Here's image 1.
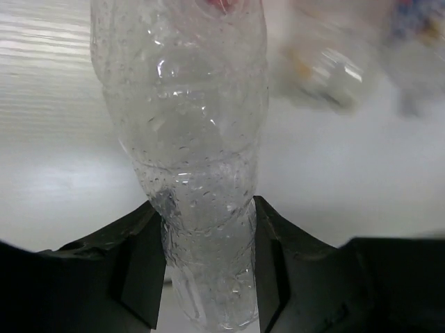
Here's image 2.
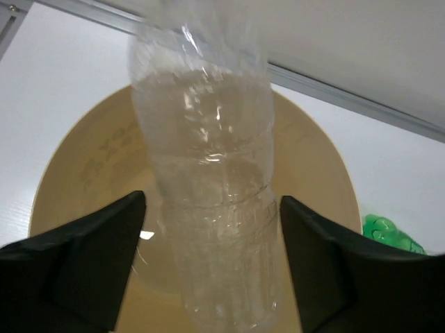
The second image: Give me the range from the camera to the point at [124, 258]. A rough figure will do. 12 cm or so.
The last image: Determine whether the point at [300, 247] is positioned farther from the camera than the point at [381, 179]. no
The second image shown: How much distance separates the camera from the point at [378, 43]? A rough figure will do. Approximately 44 cm.
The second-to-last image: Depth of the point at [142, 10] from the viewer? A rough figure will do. Looks like 14 cm.
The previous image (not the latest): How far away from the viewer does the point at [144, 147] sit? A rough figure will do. Roughly 13 cm.
